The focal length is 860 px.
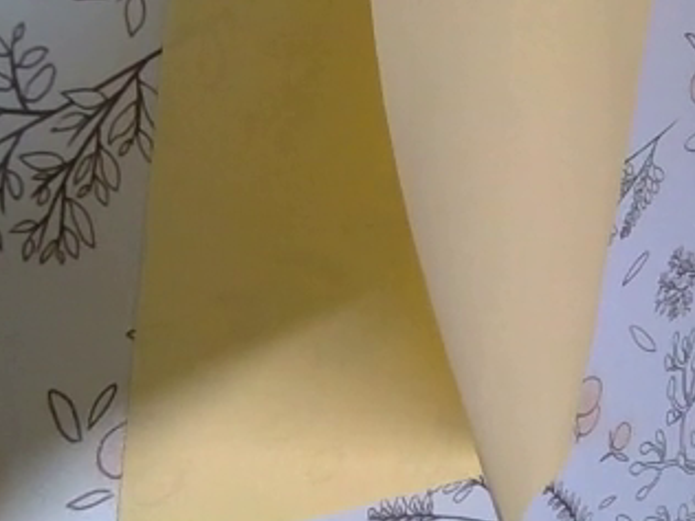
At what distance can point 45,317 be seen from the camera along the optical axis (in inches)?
4.08

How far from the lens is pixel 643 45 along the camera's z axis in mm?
161

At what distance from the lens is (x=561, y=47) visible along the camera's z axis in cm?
12.9

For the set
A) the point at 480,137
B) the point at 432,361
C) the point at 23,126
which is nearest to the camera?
the point at 23,126

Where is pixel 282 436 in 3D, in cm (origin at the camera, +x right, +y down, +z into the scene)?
(-0.9, 2.6, 12.8)

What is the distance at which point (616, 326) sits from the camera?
0.588 feet

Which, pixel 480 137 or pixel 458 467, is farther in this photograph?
pixel 458 467

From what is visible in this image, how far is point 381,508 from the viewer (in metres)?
0.144

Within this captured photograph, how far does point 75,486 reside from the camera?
11.0cm

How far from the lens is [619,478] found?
7.60 inches

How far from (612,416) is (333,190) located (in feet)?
0.320

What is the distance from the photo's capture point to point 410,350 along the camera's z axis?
0.459ft

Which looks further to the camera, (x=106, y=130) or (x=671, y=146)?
(x=671, y=146)

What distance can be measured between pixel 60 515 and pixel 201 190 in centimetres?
4.3

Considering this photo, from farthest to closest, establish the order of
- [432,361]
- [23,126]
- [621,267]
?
[621,267]
[432,361]
[23,126]

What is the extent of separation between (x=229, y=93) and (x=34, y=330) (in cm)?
3.6

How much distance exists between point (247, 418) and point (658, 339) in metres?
0.110

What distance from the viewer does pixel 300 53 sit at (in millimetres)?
116

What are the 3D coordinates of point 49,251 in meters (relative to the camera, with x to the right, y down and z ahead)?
(-0.033, -0.001, 0.102)

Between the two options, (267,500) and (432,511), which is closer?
(267,500)

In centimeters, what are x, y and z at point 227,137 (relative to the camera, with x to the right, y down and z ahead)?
(-1.5, -1.6, 11.3)
